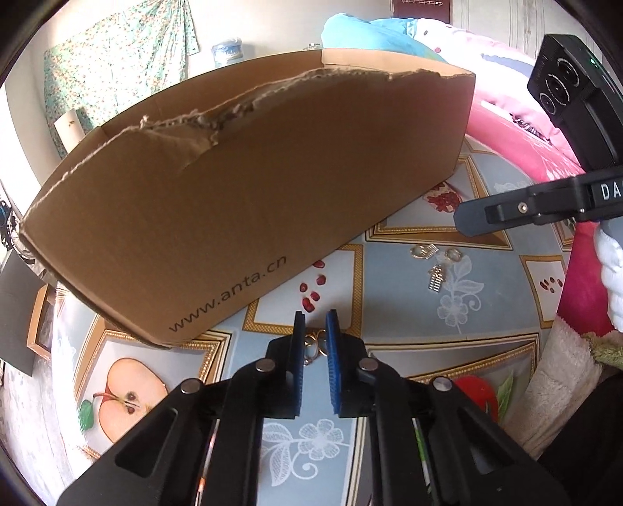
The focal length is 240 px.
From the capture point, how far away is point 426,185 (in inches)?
7.12

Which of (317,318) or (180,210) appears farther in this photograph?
(317,318)

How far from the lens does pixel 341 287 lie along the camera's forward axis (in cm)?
14.5

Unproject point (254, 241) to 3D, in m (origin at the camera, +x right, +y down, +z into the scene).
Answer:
(-0.026, -0.010, 0.109)

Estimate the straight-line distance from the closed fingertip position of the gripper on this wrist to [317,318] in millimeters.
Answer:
6

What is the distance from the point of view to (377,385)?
0.228 ft

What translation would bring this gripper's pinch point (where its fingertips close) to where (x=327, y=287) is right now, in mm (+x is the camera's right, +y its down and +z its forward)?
(10, -19, 15)

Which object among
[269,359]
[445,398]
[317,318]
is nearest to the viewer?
[445,398]

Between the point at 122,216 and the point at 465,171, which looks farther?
the point at 465,171

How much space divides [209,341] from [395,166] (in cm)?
15.6

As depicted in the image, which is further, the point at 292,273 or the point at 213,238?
the point at 292,273

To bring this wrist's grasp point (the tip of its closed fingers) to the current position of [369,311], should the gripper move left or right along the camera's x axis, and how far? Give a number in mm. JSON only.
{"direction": "right", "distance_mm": 34}

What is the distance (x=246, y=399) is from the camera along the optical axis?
6.3 cm

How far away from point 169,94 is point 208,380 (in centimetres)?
27.3

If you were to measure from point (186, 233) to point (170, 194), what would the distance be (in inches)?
0.73

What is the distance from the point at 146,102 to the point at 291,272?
0.241 metres

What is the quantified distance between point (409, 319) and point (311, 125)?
0.370 feet

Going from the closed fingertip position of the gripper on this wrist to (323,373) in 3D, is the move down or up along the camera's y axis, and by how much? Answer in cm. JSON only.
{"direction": "down", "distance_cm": 2.3}

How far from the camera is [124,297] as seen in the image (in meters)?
0.079

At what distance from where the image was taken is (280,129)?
7.6cm

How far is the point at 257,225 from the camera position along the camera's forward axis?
10.3 centimetres

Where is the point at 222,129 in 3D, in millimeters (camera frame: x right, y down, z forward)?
(-28, -42, 64)

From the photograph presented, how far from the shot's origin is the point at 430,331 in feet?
0.400

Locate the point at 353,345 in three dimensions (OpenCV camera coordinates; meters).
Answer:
(0.017, 0.035, 0.094)

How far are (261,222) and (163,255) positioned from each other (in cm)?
4.5

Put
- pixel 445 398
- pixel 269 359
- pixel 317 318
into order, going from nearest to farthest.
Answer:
pixel 445 398
pixel 269 359
pixel 317 318

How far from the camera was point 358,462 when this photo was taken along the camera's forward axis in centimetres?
8.4
